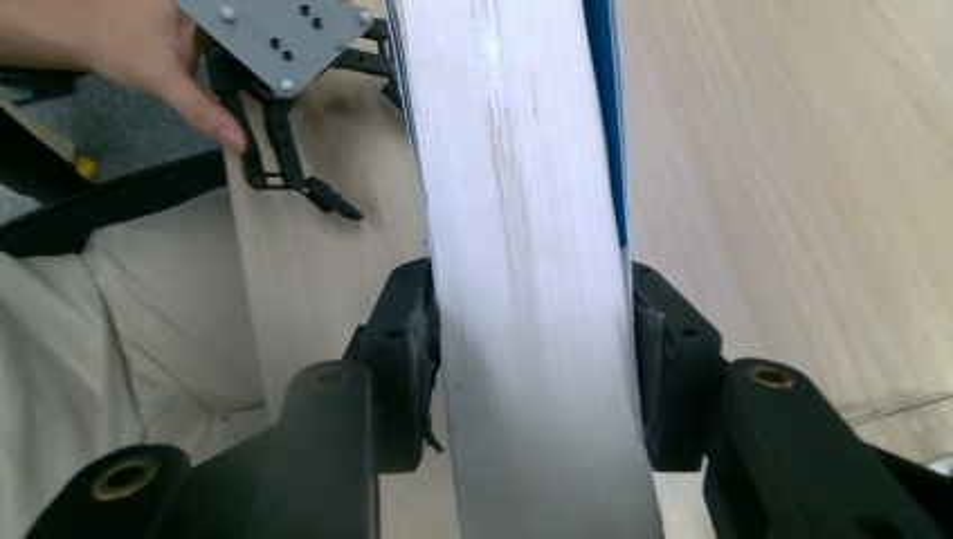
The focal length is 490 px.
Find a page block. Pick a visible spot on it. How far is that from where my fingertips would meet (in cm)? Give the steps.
Where the fingertips would meet: pixel (514, 306), depth ≈ 11.2 cm
Page block: pixel (522, 293), depth ≈ 8.8 cm
Forward = object depth - fingertip depth = 8.8 - 11.2 = -2.4 cm
Right of the fingertips ≈ 0.0 cm
Down from the fingertips ≈ -0.4 cm
Distance = sqrt(forward^2 + right^2 + down^2) = sqrt((-2.4)^2 + 0.0^2 + (-0.4)^2) = 2.4 cm
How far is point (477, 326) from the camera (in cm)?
8.8
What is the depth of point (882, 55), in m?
0.35
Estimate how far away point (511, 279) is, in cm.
8.8
